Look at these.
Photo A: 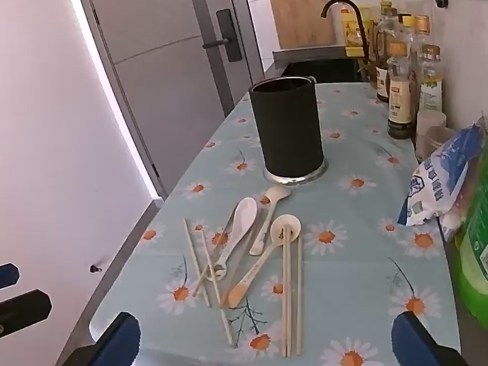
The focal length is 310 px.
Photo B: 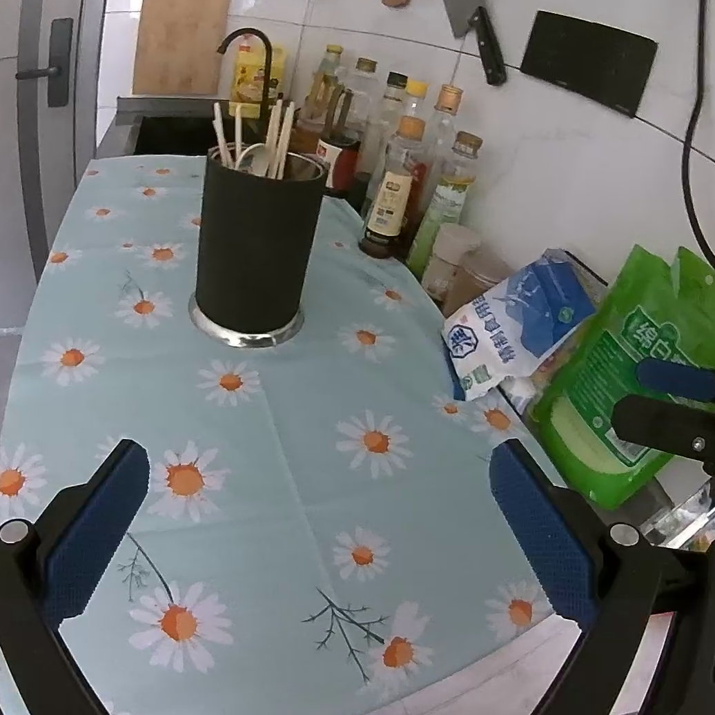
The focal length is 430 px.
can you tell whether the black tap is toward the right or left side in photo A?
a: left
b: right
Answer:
b
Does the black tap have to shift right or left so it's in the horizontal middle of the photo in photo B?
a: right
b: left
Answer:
a
